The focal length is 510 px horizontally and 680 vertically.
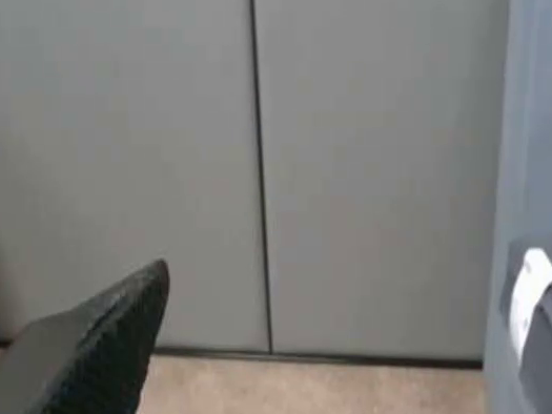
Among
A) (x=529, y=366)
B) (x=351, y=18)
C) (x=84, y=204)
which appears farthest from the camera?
(x=84, y=204)

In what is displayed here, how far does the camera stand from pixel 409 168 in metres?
0.839

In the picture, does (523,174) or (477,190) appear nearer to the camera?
(523,174)

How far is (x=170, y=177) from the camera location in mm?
944

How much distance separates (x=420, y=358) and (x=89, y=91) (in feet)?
2.244

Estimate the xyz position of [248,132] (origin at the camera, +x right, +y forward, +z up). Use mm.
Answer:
(-44, 890, 92)

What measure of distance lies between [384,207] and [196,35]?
0.373m

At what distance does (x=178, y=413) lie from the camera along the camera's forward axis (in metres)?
0.889

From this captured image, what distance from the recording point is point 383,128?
833 millimetres

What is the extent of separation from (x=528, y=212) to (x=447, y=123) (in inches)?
8.79

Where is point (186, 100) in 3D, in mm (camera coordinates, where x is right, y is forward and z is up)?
(-146, 901, 132)

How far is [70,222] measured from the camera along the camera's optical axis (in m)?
1.013

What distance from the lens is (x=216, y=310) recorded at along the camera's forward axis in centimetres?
99.7

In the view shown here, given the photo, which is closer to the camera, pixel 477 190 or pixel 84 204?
pixel 477 190

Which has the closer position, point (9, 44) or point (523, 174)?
point (523, 174)

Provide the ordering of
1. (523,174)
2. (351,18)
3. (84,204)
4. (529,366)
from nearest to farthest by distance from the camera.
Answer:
(529,366) < (523,174) < (351,18) < (84,204)

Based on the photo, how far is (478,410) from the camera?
0.824 metres

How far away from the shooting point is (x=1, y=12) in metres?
0.936

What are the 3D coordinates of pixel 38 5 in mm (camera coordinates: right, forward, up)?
(-383, 918, 244)

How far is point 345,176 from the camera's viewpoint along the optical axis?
0.870 m

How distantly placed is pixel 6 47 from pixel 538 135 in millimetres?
858

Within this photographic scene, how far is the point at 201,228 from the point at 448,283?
452mm

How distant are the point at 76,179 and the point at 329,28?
0.505 m
